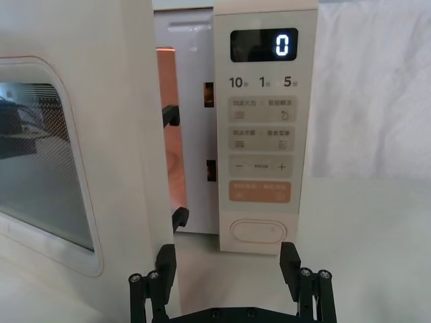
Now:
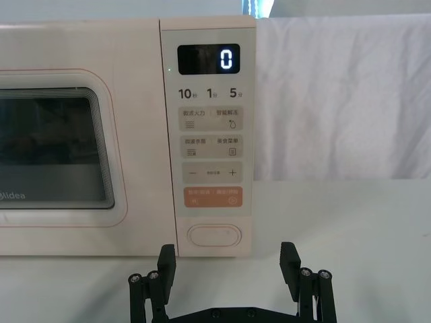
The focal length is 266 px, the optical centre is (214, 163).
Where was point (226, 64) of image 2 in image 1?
[282, 50]
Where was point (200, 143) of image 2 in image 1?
[249, 135]
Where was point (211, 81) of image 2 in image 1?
[265, 68]
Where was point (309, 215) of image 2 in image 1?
[356, 216]
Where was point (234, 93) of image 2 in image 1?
[288, 82]
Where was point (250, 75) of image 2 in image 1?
[307, 63]
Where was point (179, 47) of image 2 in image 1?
[232, 32]
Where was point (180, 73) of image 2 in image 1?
[232, 60]
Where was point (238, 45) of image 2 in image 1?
[296, 29]
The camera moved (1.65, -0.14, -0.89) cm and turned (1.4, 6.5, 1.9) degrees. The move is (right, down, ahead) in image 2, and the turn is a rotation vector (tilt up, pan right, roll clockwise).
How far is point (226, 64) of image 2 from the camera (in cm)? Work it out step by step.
Match in image 1: (282, 50)
Lens distortion: small
With the camera's turn undone = (282, 50) rotated by (-1.4, -6.5, -1.9) degrees = (247, 58)
Shift in x = 247 − 226 = 21 px
Pixels from centre = 247 − 214 = 33 px
Depth = (focal length × move right − pixels from centre × move ahead) ÷ shift = (266 × 1.65 − 33 × (-0.89)) ÷ 21 = (438.9 − (-29.37)) ÷ 21 = 468.27 ÷ 21 = 22.3 cm
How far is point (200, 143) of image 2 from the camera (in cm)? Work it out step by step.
Match in image 1: (249, 135)
Lens distortion: small
With the camera's turn undone = (249, 135) rotated by (-1.4, -6.5, -1.9) degrees = (218, 141)
Shift in x = 218 − 200 = 18 px
Pixels from centre = 218 − 214 = 4 px
Depth = (focal length × move right − pixels from centre × move ahead) ÷ shift = (266 × 1.65 − 4 × (-0.89)) ÷ 18 = (438.9 − (-3.56)) ÷ 18 = 442.46 ÷ 18 = 24.6 cm
